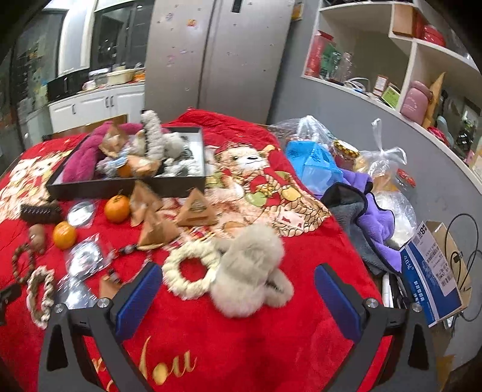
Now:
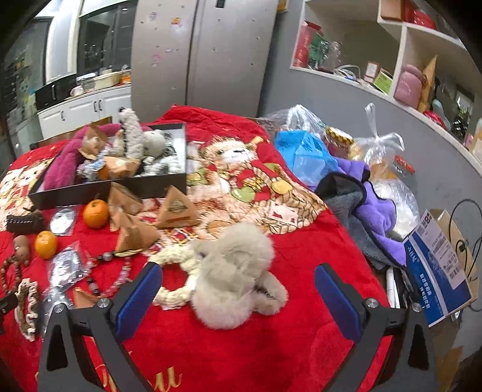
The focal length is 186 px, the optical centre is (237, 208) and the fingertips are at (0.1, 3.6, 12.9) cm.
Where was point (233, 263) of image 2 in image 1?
[251, 258]
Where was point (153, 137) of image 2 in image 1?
[172, 140]
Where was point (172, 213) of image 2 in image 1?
[192, 212]
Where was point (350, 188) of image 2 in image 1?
[354, 199]
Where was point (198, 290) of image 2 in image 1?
[217, 281]
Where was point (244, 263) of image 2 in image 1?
[260, 258]
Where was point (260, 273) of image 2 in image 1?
[272, 268]
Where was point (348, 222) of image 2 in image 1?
[349, 229]
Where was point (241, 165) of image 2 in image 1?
[254, 171]
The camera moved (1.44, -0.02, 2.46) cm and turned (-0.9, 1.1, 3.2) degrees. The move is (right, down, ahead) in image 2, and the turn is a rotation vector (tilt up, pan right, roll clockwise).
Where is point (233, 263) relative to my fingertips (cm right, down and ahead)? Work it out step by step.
Match in image 1: (251, 258)
Lens distortion: small
With the camera's turn undone = (251, 258) rotated by (0.9, -1.1, -3.2) degrees = (250, 254)
Parallax in x = 250 - 233 = 17 px
Pixels from centre = 250 - 237 = 13 px
Depth = (focal length × move right - pixels from centre × move ahead) / parallax = (186 × 1.44 - 13 × 2.46) / 17 = (267.84 - 31.98) / 17 = 235.86 / 17 = 13.9 cm
Right of the camera ≈ -0.3 cm
Down from the camera ≈ 4.3 cm
Offset = (right, down, depth) - fingertips = (-0.3, 4.3, 13.9) - (0.1, 3.6, 12.9) = (-0.4, 0.7, 1.0) cm
If I closed now, would that point be between the fingertips? maybe
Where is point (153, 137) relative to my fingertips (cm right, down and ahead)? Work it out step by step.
Match in image 1: (172, 140)
Lens distortion: too large to triangulate
Depth by eye ≈ 28.3 cm
Right of the camera ≈ -14.7 cm
Down from the camera ≈ -12.2 cm
Offset = (right, down, depth) - fingertips = (-14.7, -12.2, 28.3) - (0.1, 3.6, 12.9) = (-14.8, -15.8, 15.4) cm
If I closed now, would that point be between the fingertips? no
